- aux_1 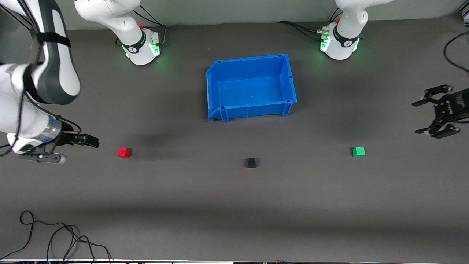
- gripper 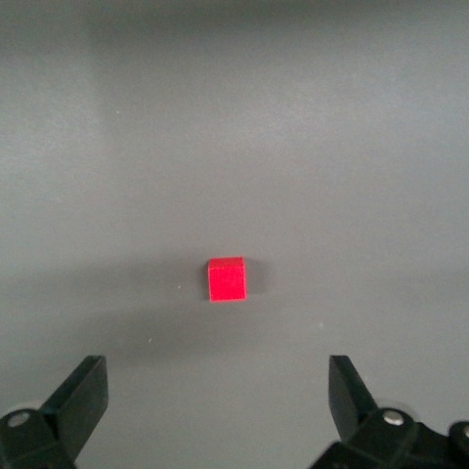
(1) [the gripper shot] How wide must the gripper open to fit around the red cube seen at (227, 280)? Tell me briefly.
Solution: About 3.6 centimetres, judging by the image.
